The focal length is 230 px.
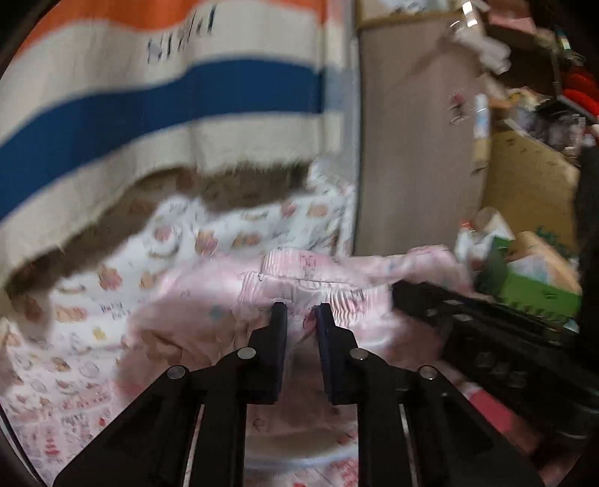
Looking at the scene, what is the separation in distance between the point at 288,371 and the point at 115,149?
233mm

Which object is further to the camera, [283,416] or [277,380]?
[283,416]

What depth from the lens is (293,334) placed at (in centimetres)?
12.6

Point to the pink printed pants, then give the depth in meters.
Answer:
[210, 299], 0.141 meters

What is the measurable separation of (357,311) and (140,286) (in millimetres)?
238

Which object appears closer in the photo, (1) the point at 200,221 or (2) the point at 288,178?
(1) the point at 200,221

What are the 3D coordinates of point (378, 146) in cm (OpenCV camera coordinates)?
(13.8, -17.8, 35.0)

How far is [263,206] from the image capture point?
31.3 centimetres

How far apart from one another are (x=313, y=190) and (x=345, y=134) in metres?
0.137

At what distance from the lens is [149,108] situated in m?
0.185

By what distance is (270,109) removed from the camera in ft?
0.634

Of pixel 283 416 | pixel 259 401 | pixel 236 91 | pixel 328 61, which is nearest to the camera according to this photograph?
pixel 259 401

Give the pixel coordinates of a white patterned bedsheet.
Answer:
(75, 337)

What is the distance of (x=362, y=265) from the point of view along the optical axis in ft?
0.612

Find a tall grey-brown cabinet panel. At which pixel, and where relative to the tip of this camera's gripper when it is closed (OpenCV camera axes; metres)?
(411,131), offset (0.177, -0.219, 0.162)

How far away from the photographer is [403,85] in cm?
26.6

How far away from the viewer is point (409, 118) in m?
0.286

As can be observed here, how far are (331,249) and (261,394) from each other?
0.370 metres

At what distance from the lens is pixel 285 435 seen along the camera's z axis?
0.099m

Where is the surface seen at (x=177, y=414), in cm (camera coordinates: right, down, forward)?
(-3.7, 5.0, 4.9)
